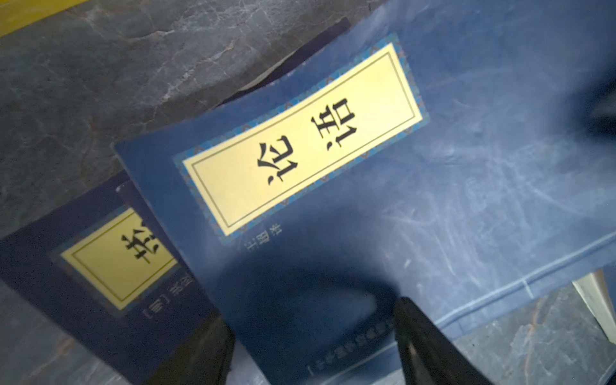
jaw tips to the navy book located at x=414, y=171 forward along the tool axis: 23 mm
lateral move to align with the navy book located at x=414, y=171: right 44 mm
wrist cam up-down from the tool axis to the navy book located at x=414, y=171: up 53 mm
